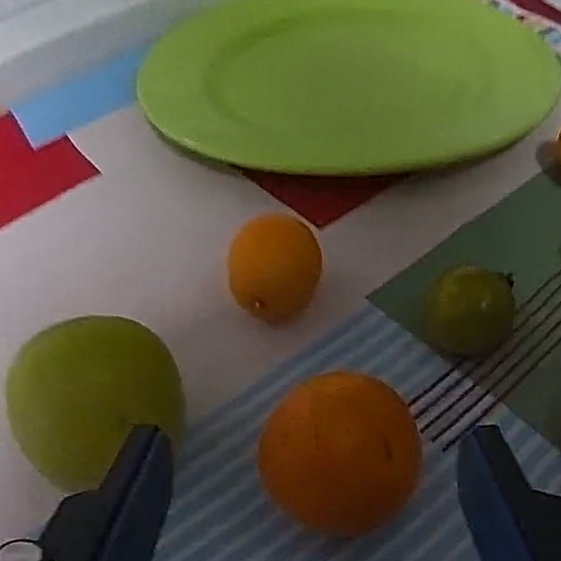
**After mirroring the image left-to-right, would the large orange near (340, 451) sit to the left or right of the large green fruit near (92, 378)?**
left

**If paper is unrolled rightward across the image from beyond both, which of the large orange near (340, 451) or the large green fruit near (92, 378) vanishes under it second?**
the large orange

